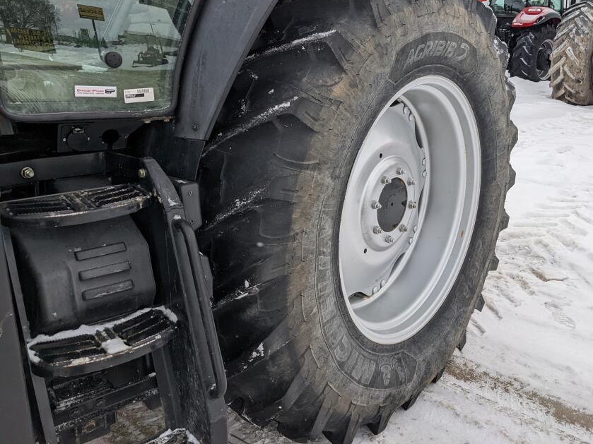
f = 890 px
the tractor step @ (101, 343) maximum length: 0.40 m
the black plastic panel @ (83, 272) width: 0.35 m
camera depth of the black plastic panel @ (83, 272): 2.43 m
the tractor step @ (101, 343) distance to camera: 2.42 m
